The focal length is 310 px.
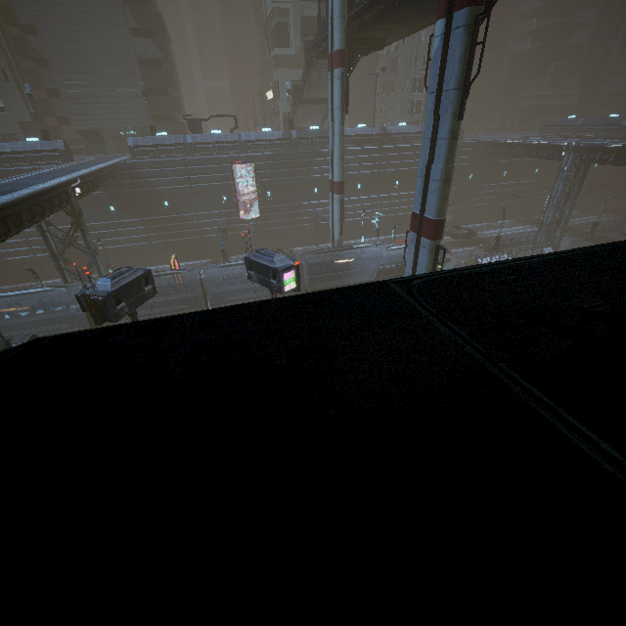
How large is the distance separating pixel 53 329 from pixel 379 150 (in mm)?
39677

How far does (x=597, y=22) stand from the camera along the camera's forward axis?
181ft

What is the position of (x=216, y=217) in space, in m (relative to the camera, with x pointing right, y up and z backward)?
(-11.88, 11.76, -38.59)

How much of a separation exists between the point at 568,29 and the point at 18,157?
8448cm

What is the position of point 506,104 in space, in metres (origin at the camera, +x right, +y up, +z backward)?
(38.77, 41.91, -62.81)

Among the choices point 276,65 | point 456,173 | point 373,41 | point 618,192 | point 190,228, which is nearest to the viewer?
point 373,41

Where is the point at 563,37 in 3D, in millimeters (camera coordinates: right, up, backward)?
(44437, 48768, -55438)

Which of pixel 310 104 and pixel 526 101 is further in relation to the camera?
pixel 526 101

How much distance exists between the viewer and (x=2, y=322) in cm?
2170

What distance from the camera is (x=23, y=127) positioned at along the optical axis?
3969 cm

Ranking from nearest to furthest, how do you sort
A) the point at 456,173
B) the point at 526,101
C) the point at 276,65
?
the point at 456,173 → the point at 276,65 → the point at 526,101

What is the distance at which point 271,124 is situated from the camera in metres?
61.1

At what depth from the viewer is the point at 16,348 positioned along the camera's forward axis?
64cm

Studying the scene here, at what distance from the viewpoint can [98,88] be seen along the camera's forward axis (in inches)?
1499

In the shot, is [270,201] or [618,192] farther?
[618,192]

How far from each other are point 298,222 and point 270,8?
111ft

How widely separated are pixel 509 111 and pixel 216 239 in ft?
213

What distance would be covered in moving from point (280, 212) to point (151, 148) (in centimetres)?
1561

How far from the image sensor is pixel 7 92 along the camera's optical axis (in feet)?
122

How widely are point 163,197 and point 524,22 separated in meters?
73.2

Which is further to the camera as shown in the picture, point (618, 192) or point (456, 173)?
point (618, 192)

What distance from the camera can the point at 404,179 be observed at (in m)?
43.4

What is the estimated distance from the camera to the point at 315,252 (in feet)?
88.1
